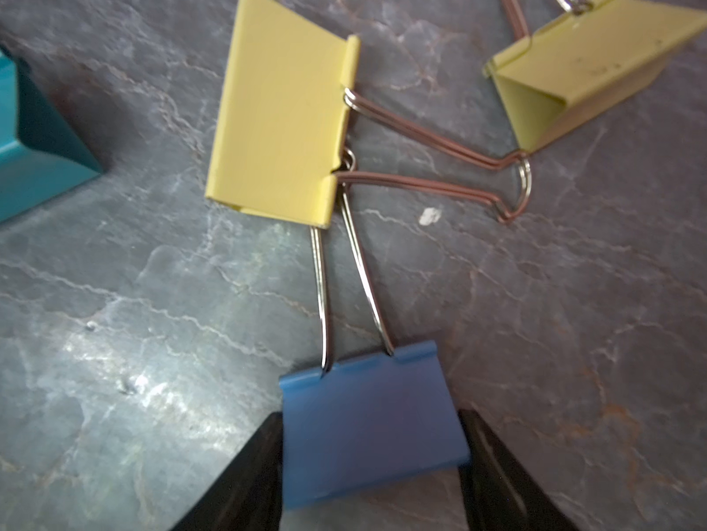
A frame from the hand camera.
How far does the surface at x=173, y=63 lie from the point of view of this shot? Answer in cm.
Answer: 10.1
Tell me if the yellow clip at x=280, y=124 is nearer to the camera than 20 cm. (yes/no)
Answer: Yes
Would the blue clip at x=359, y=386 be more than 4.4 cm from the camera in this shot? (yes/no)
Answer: Yes
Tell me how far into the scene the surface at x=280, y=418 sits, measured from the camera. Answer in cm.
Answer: 9.1
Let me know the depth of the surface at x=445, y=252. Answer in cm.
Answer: 10.2
